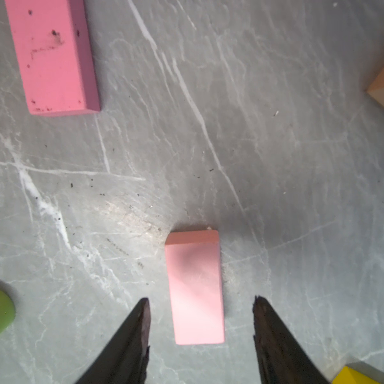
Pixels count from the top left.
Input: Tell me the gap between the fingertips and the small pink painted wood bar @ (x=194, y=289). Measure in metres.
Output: 0.023
